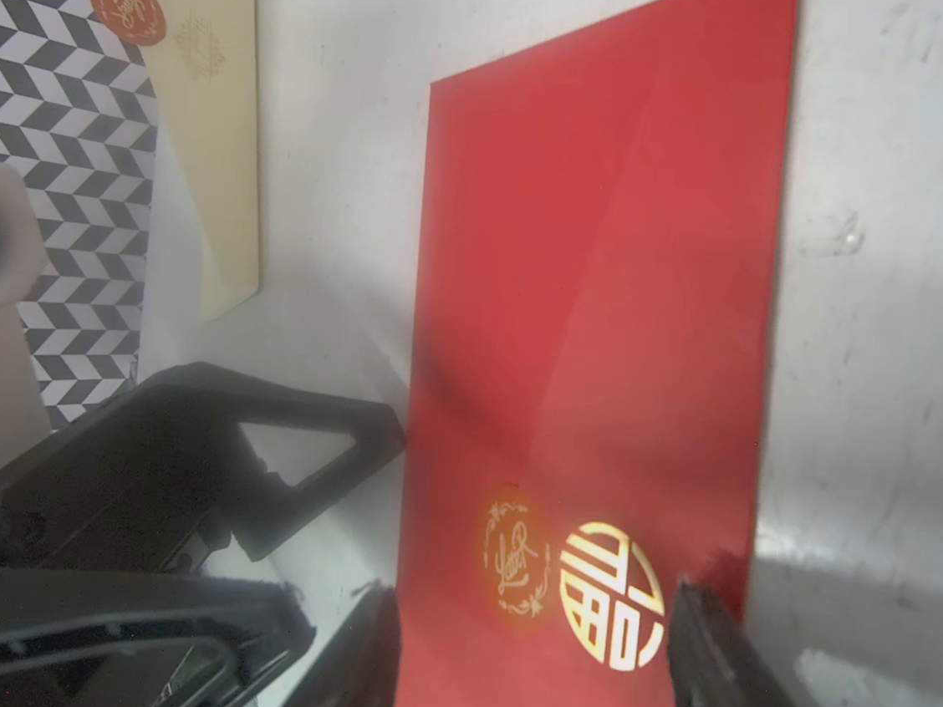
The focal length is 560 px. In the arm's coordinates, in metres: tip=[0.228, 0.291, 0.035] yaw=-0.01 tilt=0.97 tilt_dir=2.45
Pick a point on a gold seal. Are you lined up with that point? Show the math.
Gold seal: at (612, 597)
Where the gripper would land, going straight down: (603, 569)
Error right in the picture ≈ 0.002 m
Error up in the picture ≈ -0.005 m
Picture right, in the arm's axes = (cos(yaw), sin(yaw)) = (cos(-0.01), sin(-0.01)) = (1.000, -0.010)
Picture up, in the arm's axes = (-sin(yaw), cos(yaw)) = (0.010, 1.000)
Move = error right × picture right + error up × picture up = 0.002 × (1.000, -0.010) + (-0.005) × (0.010, 1.000) = (0.002, -0.005) m
Goal = tip + move = (0.228, 0.291) + (0.002, -0.005) = (0.230, 0.286) m
Distance to move = √(0.002² + (-0.005)²) = 0.005 m
Lined up (within 0.02 m)? 0.005 < 0.02, so yes
